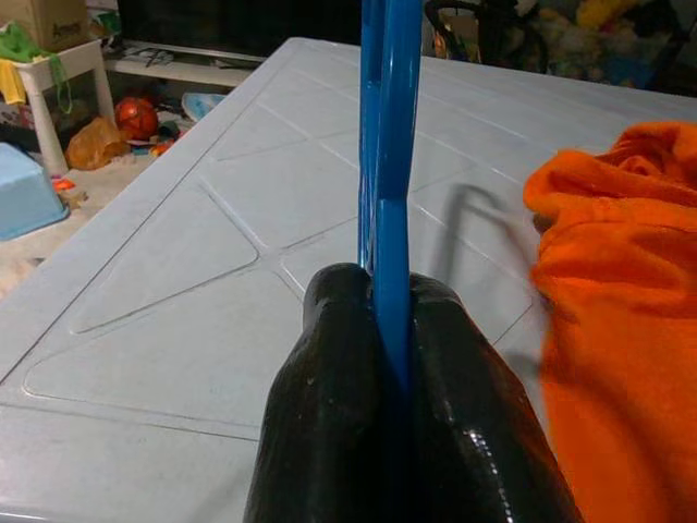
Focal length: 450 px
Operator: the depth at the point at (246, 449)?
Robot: 14.6 cm
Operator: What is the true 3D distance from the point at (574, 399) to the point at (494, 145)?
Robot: 30.7 cm
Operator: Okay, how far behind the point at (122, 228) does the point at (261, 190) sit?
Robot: 5.7 cm
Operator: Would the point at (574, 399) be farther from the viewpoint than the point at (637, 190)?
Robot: no
